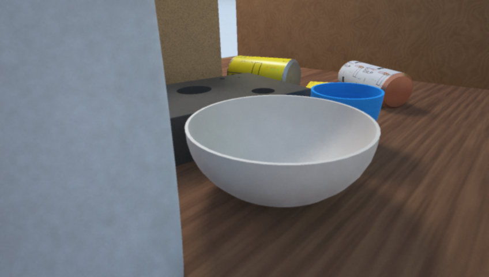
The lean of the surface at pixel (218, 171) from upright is 10 deg.
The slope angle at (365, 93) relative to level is 87 deg.
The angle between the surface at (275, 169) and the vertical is 2 deg.
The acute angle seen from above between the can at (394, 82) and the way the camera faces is 9 deg.
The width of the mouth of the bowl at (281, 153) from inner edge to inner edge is 136 mm.
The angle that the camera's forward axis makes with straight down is 66 deg.
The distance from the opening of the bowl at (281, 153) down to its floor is 56 mm.
